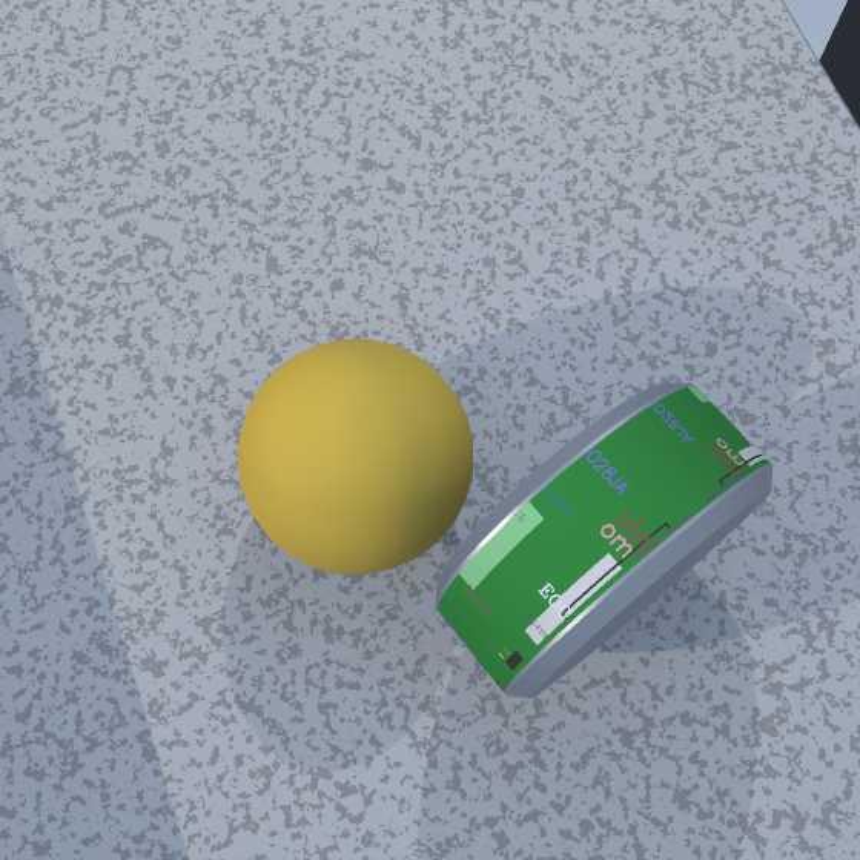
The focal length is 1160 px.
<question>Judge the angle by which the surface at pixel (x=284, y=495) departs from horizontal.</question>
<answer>Approx. 49 degrees</answer>
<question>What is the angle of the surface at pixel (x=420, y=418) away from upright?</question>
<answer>Approx. 54 degrees</answer>
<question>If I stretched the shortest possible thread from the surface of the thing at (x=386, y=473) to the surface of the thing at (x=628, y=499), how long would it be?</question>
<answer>Approx. 0.4 inches</answer>
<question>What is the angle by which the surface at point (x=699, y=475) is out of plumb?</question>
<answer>Approx. 67 degrees</answer>
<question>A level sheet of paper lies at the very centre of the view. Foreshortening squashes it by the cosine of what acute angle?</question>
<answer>Approx. 19 degrees</answer>
